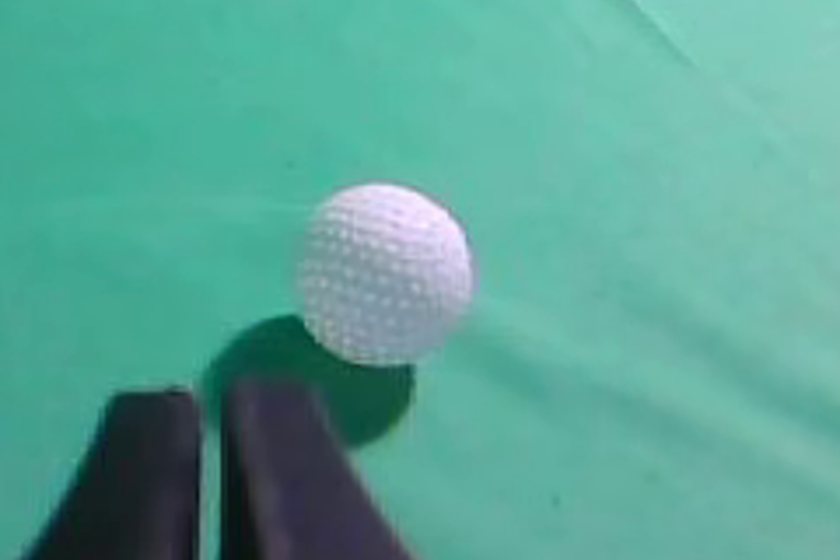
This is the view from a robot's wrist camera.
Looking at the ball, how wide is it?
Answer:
3.7 cm
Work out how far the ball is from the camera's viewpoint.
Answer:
36.8 cm
